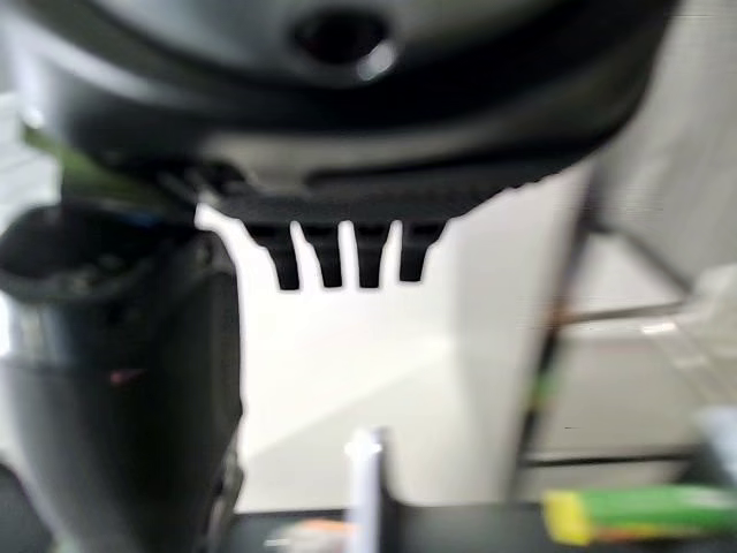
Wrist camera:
The spot at [141, 525] sits 72 millimeters from the camera.
Comparing the spot at [183, 80] with the spot at [218, 256], the object at greater depth is the spot at [218, 256].
The spot at [147, 340] appears at a camera distance of 59 millimeters.
From the viewpoint of this photo, the spot at [247, 194] is 68 millimeters away.
The image puts the spot at [122, 219] at a depth of 61 millimeters.
The camera is separated from the spot at [613, 53] by 47 millimeters.
